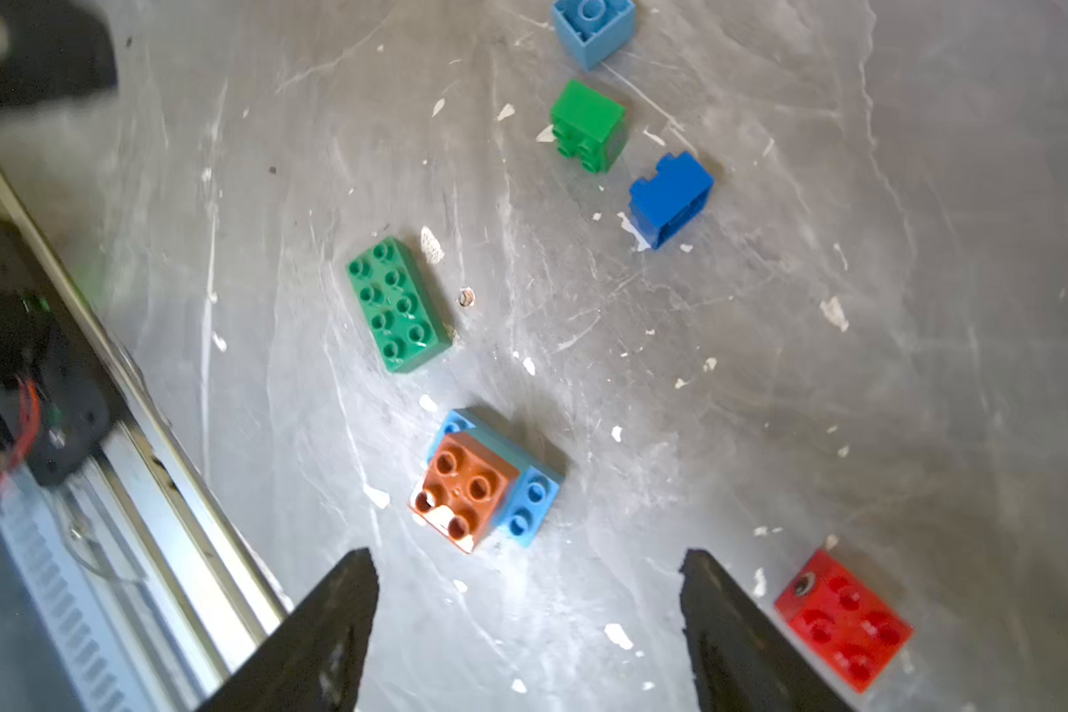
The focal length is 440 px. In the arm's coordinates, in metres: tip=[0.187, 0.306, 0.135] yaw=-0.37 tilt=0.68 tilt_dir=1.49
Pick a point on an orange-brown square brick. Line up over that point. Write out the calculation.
Orange-brown square brick: at (467, 487)
Spot straight below the gripper: (580, 483)
Offset right in the image ≈ -0.043 m
Offset up in the image ≈ 0.003 m
Image right, in the arm's axes = (cos(yaw), sin(yaw)) = (cos(-0.37), sin(-0.37)) = (0.932, -0.362)
Image up, in the arm's axes = (-sin(yaw), cos(yaw)) = (0.362, 0.932)
Move = offset right * image right + offset up * image up = -0.043 * (0.932, -0.362) + 0.003 * (0.362, 0.932) = (-0.039, 0.018) m
Target = tip + move = (0.187, 0.306) + (-0.039, 0.018) = (0.148, 0.324) m
Length of the move = sqrt((-0.039)^2 + 0.018^2) = 0.043 m
Lined up before the move (within 0.02 m)? 0.043 >= 0.02, so no
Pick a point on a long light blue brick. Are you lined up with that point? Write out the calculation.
Long light blue brick: at (529, 499)
Spot straight below the gripper: (580, 483)
Offset right in the image ≈ -0.021 m
Offset up in the image ≈ -0.005 m
Image right, in the arm's axes = (cos(yaw), sin(yaw)) = (cos(-0.37), sin(-0.37)) = (0.932, -0.362)
Image up, in the arm's axes = (-sin(yaw), cos(yaw)) = (0.362, 0.932)
Move = offset right * image right + offset up * image up = -0.021 * (0.932, -0.362) + (-0.005) * (0.362, 0.932) = (-0.021, 0.003) m
Target = tip + move = (0.187, 0.306) + (-0.021, 0.003) = (0.166, 0.309) m
Length of the move = sqrt((-0.021)^2 + 0.003^2) = 0.021 m
Lined up (within 0.02 m)? 0.021 >= 0.02, so no
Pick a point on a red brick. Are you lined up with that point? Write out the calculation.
Red brick: at (844, 617)
Spot straight below the gripper: (580, 483)
Offset right in the image ≈ 0.104 m
Offset up in the image ≈ -0.042 m
Image right, in the arm's axes = (cos(yaw), sin(yaw)) = (cos(-0.37), sin(-0.37)) = (0.932, -0.362)
Image up, in the arm's axes = (-sin(yaw), cos(yaw)) = (0.362, 0.932)
Move = offset right * image right + offset up * image up = 0.104 * (0.932, -0.362) + (-0.042) * (0.362, 0.932) = (0.082, -0.077) m
Target = tip + move = (0.187, 0.306) + (0.082, -0.077) = (0.269, 0.229) m
Length of the move = sqrt(0.082^2 + (-0.077)^2) = 0.112 m
Lined up (within 0.02 m)? 0.112 >= 0.02, so no
